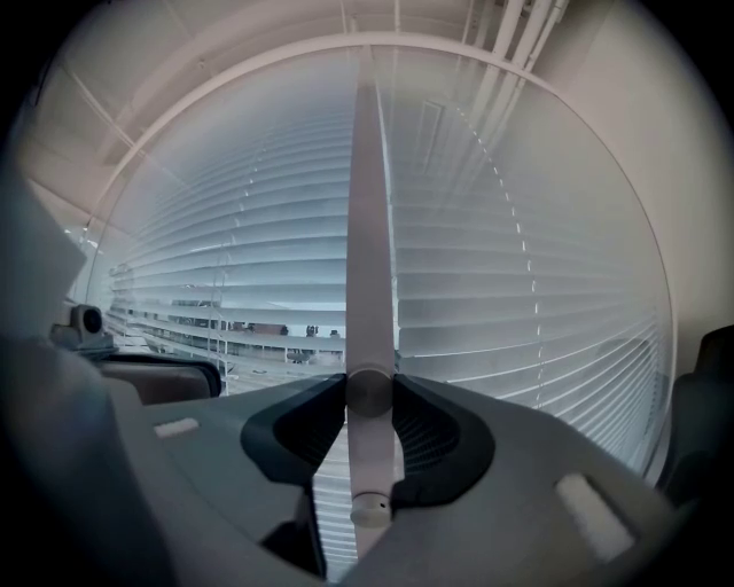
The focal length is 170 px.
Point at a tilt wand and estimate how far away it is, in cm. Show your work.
Location: (371, 231)
Opposite edges: (346, 319), (392, 319)
Size in the image = 392 - 346 = 46 px
Real size: about 2.9 cm
Depth = focal length * real size / size in the image = 170 * 2.9 / 46 = 10.7 cm
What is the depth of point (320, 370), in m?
0.141
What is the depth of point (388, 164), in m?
0.170
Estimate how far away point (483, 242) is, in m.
0.152
